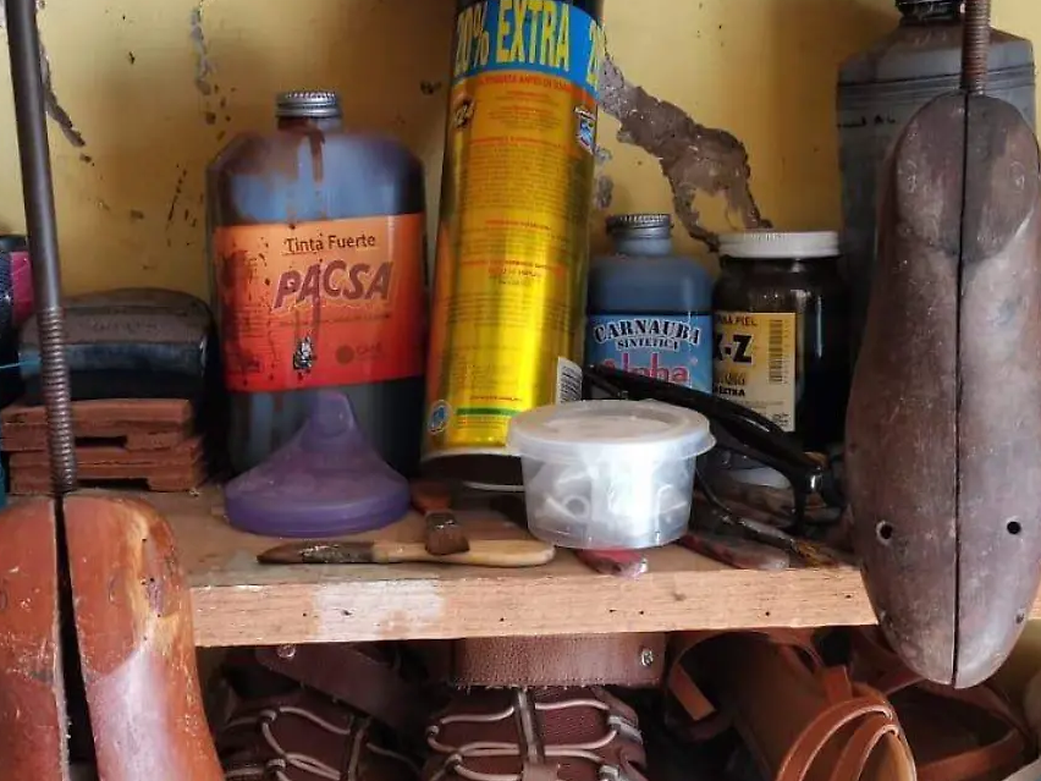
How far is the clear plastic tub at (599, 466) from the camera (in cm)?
66.2
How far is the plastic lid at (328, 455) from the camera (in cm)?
71.8
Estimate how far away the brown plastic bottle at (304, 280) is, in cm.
77.9
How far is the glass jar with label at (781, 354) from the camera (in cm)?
78.5
